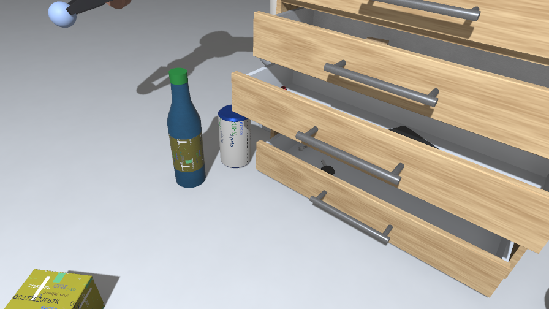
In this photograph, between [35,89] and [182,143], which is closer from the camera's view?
[182,143]

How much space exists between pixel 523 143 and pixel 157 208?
566 mm

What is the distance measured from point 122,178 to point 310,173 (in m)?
0.379

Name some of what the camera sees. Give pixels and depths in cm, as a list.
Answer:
- bottle (185,133): 62.2 cm
- ball (61,15): 56.4 cm
- can (234,138): 70.4 cm

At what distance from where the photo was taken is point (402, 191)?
2.292 ft

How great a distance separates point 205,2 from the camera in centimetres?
187.3

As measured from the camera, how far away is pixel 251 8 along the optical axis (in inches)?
71.49

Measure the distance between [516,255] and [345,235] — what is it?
0.835ft

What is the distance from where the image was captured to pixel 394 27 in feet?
1.622

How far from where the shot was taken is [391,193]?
69.3cm

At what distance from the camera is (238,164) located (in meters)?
0.744

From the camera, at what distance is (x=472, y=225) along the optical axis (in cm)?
63.2

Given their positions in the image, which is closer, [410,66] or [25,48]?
[410,66]

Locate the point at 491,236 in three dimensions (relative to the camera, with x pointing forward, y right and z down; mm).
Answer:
(614, 377, 143)

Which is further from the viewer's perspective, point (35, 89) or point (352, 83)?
point (35, 89)

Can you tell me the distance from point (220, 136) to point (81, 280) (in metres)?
0.364

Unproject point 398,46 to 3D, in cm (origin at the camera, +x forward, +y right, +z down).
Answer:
(58.5, 20.6, -17.9)

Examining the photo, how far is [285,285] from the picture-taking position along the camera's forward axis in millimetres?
532
